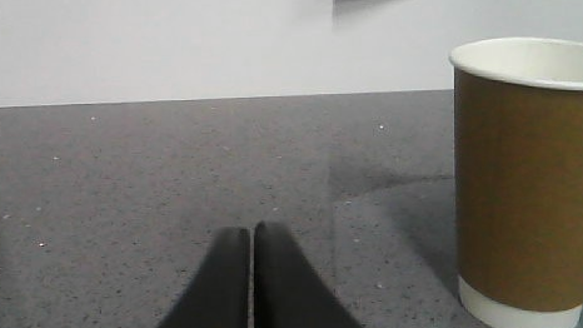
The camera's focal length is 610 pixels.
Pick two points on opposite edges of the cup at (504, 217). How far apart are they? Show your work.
True size ≈ 14.9 cm
Opposite edges: (473, 315), (563, 41)
Size in pixels = √((563 - 473)² + (315 - 41)²) = 288 px
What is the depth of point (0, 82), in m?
0.658
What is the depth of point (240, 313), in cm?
8.4
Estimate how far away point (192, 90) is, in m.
0.684
